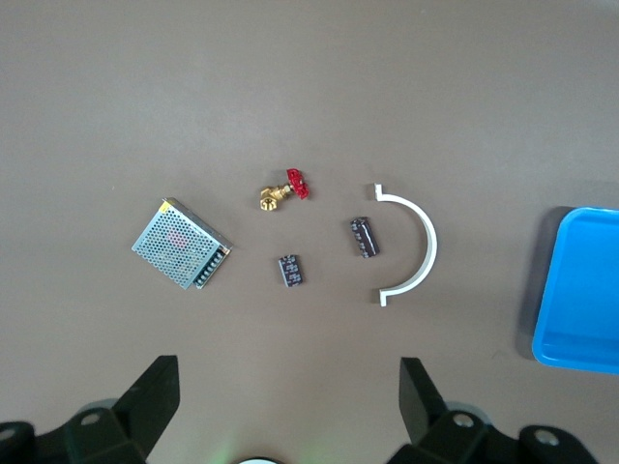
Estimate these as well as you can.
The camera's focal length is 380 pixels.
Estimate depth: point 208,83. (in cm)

58.6

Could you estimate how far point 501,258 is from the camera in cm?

61.5

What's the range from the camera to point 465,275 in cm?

62.2

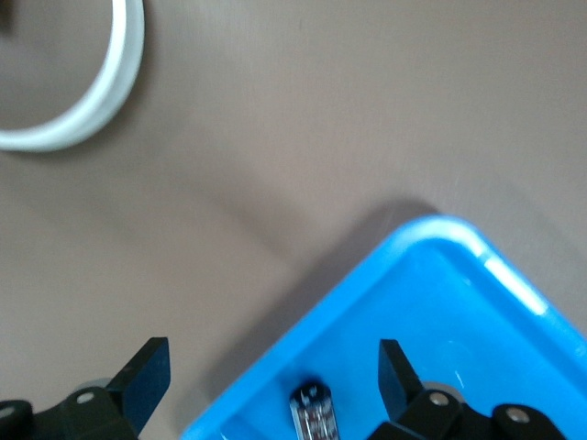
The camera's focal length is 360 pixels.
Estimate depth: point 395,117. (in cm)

22.4

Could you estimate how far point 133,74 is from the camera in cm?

21.6

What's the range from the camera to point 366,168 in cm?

23.2

